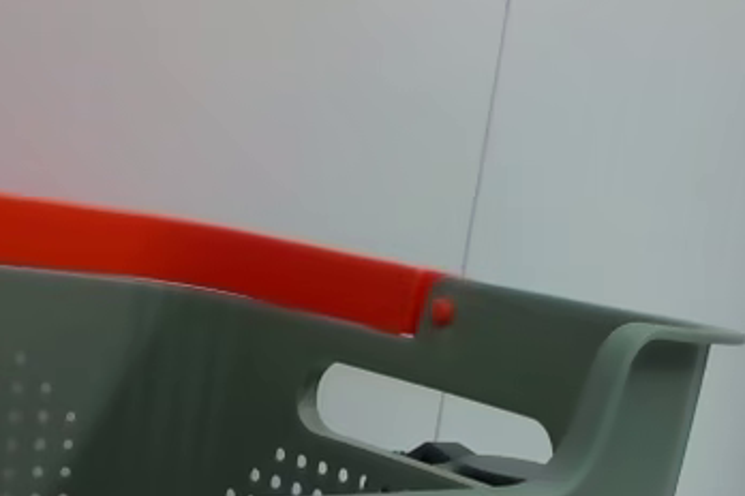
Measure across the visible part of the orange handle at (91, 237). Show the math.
True size ≈ 2.3 cm
Opposite edges: (87, 273), (96, 207)
Size in pixels = √((96 - 87)² + (273 - 207)²) = 67 px
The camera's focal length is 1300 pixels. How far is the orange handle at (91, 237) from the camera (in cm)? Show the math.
Distance = focal length × true size / size in pixels = 1300 × 2.3 / 67 = 44.6 cm
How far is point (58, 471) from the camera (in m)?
0.470
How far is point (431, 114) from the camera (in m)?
0.612
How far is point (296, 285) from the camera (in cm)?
46.0
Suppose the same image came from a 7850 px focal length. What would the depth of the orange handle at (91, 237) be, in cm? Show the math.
Distance = focal length × true size / size in pixels = 7850 × 2.3 / 67 = 269.5 cm
